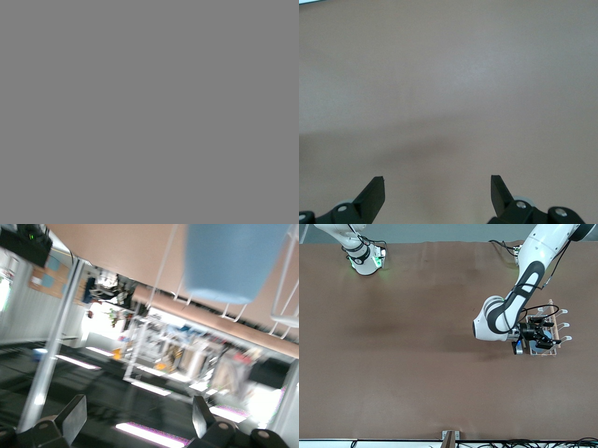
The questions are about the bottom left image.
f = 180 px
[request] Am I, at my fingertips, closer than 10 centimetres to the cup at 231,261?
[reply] nope
